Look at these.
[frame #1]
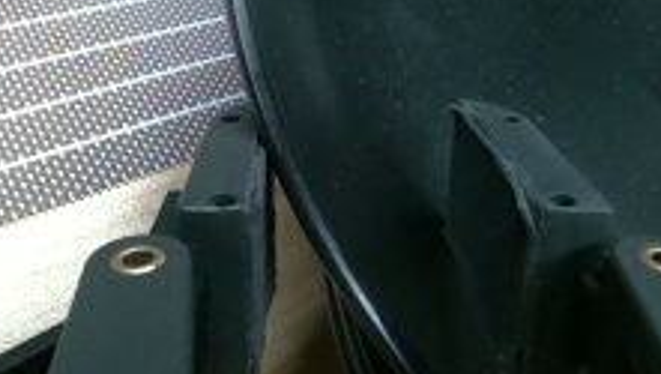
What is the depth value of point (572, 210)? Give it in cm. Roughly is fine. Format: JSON {"result_cm": 8}
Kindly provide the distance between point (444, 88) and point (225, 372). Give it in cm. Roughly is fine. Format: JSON {"result_cm": 9}
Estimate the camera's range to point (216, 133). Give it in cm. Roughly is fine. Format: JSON {"result_cm": 9}
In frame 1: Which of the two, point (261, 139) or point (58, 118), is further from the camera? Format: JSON {"result": "point (58, 118)"}
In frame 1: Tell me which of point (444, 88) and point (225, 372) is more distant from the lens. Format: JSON {"result": "point (444, 88)"}
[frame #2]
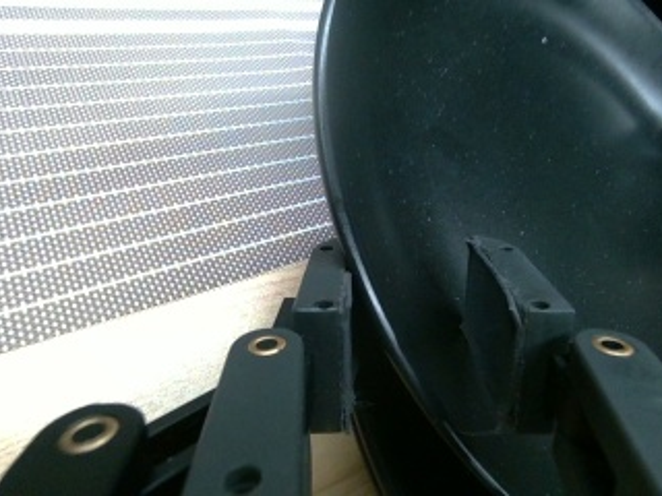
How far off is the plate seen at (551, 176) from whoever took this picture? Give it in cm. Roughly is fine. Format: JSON {"result_cm": 17}
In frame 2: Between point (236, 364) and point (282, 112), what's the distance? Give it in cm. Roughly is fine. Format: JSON {"result_cm": 18}
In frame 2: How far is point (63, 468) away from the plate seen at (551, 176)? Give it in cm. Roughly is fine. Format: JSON {"result_cm": 17}
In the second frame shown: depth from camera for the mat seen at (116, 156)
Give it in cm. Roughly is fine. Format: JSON {"result_cm": 18}
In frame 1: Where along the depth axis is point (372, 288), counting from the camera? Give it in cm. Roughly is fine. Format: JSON {"result_cm": 9}
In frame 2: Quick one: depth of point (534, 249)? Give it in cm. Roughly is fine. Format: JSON {"result_cm": 16}
